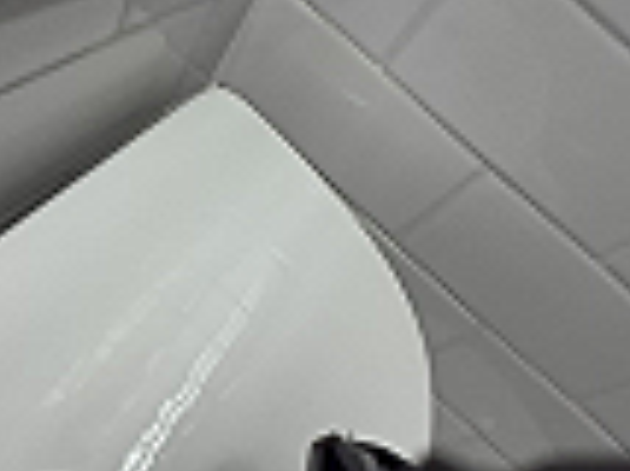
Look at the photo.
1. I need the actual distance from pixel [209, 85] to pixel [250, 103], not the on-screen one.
32 mm
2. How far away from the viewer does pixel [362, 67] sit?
307 mm
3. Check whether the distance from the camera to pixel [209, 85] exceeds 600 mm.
No
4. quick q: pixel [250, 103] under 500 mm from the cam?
Yes
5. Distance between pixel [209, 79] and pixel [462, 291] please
213 mm
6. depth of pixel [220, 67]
334 mm
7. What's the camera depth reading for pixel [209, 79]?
338 mm
